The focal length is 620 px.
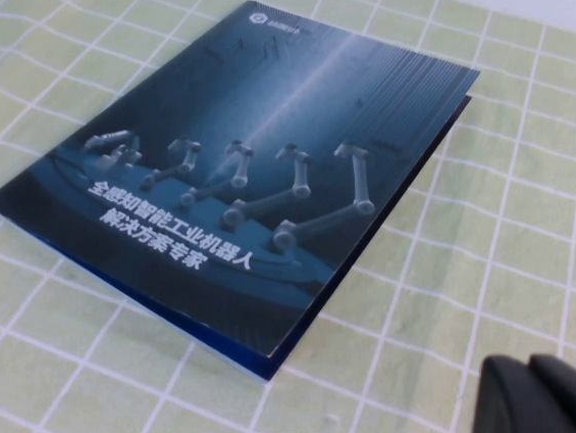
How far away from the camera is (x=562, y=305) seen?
0.384 metres

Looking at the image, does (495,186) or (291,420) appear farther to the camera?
(495,186)

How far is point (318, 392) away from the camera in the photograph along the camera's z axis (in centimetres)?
33.5

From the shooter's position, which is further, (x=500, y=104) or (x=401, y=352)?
(x=500, y=104)

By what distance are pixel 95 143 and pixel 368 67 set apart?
8.72 inches

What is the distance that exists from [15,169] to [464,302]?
30.4 cm

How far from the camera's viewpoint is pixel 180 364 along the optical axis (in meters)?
0.338

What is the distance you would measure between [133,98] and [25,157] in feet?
0.289

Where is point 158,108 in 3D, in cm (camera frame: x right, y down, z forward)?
(-9.5, -7.9, 45.5)

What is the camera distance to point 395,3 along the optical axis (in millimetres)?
579

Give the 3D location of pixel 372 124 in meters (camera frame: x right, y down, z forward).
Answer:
(0.062, -0.068, 0.456)

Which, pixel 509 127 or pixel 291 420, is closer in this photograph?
pixel 291 420

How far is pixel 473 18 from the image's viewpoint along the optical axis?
57.4 cm

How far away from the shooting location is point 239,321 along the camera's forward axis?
0.342m

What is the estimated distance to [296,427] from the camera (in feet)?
1.054

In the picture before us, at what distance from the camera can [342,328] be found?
361mm

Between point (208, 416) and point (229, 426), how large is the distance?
0.013 metres

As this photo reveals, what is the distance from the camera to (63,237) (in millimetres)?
376

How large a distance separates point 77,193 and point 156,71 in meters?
0.133

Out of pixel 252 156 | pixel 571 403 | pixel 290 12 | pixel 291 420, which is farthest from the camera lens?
pixel 290 12

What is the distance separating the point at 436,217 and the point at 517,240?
54 millimetres

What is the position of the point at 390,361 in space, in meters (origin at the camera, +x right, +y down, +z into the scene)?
(0.058, 0.082, 0.350)

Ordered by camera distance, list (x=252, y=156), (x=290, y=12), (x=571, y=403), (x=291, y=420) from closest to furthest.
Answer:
1. (x=571, y=403)
2. (x=291, y=420)
3. (x=252, y=156)
4. (x=290, y=12)
